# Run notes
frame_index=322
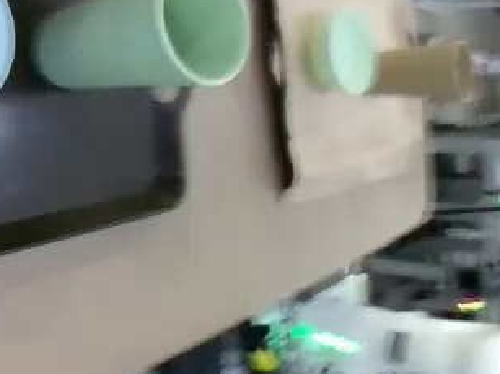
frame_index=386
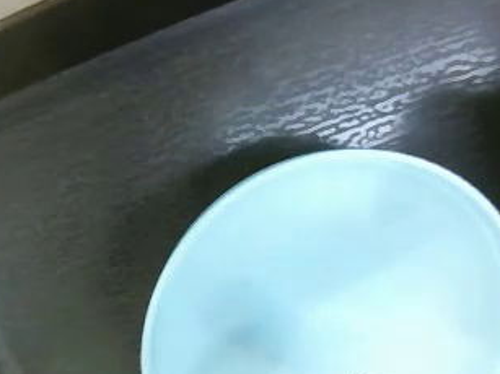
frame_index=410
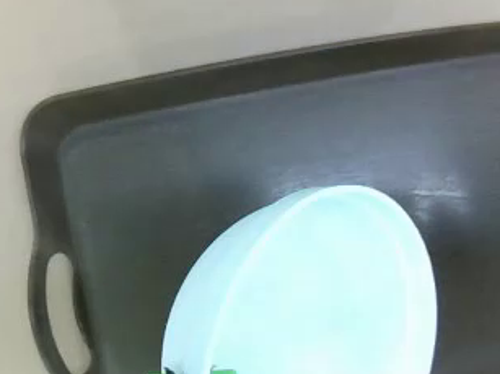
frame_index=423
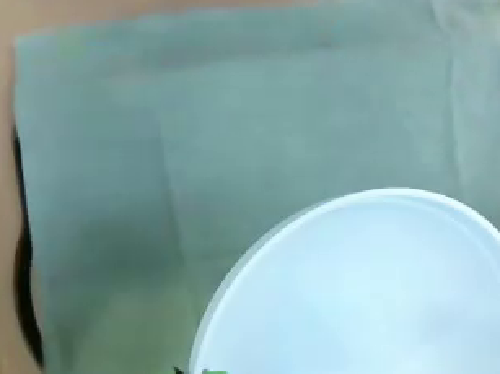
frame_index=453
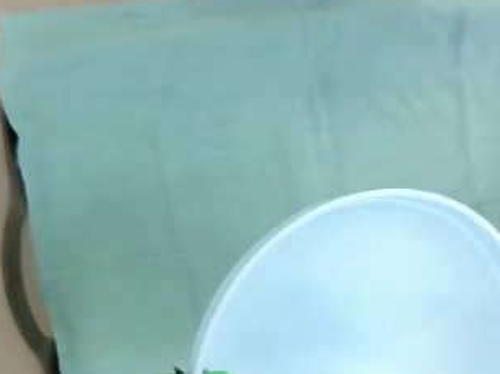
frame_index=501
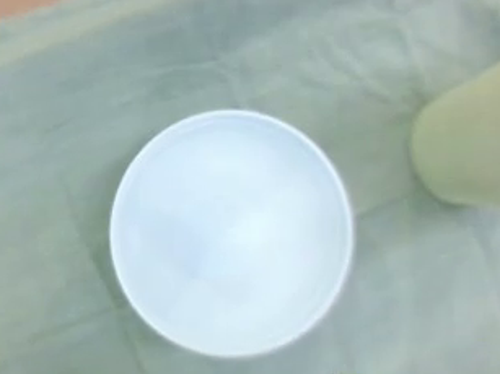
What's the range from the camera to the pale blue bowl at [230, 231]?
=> 0.31 m
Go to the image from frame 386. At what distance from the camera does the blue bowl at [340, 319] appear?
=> 0.20 m
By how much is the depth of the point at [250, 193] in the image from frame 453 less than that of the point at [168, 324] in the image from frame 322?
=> 0.26 m
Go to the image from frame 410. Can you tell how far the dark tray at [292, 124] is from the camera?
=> 0.41 m
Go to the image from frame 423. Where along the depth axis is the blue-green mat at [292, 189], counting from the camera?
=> 0.44 m
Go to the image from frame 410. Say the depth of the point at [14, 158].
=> 0.38 m
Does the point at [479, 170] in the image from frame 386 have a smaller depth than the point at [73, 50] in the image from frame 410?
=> yes
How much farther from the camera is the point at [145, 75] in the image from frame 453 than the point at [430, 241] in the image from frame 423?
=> 0.21 m
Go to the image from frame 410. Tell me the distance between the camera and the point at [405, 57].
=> 0.44 m
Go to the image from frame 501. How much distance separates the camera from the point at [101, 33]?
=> 0.31 m
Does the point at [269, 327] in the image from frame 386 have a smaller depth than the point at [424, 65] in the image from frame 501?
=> yes
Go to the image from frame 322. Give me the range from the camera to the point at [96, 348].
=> 0.56 m
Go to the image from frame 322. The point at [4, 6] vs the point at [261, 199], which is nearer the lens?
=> the point at [4, 6]
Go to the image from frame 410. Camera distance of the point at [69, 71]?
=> 0.39 m
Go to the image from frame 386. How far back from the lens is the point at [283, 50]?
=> 0.20 m
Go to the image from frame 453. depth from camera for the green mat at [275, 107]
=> 0.41 m
